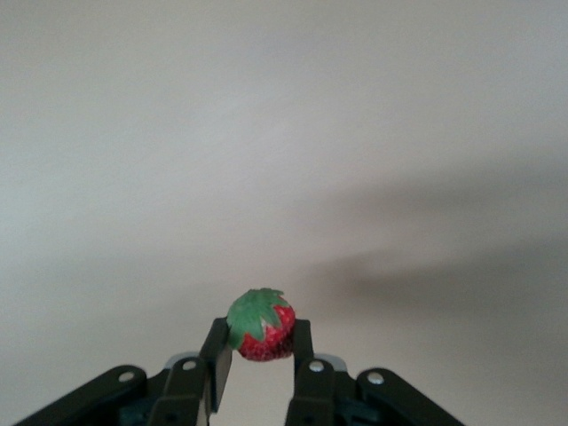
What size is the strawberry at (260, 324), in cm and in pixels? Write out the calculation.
Physical span ≈ 3.1 cm
Opposite edges: (260, 288), (260, 360)
Span in the image = 360 − 288 = 72 px
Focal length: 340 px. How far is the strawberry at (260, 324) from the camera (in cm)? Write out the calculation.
Distance = focal length × physical span ÷ span in the image = 340 × 3.1 ÷ 72 = 14.6 cm
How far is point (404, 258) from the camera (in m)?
0.24
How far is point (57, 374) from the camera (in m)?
0.32
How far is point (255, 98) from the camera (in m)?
0.24
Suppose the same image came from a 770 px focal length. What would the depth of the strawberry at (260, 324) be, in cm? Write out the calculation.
Distance = focal length × physical span ÷ span in the image = 770 × 3.1 ÷ 72 = 33.2 cm
